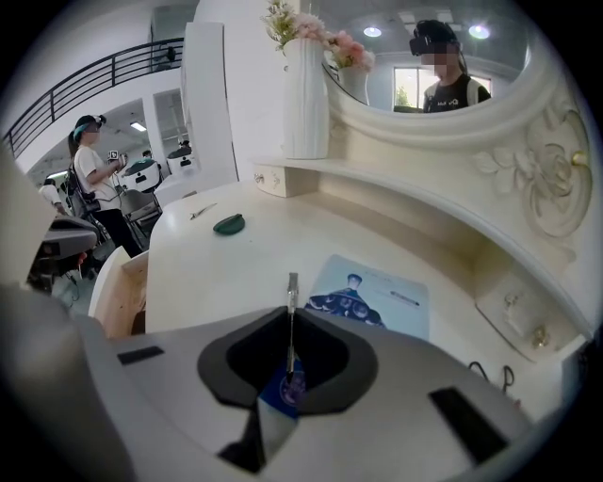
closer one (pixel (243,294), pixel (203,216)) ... pixel (243,294)
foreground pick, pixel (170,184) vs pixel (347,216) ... pixel (347,216)
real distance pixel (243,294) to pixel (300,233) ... 11.6cm
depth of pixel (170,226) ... 25.1cm
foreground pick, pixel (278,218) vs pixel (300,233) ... pixel (300,233)
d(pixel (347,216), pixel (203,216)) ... 29.6cm
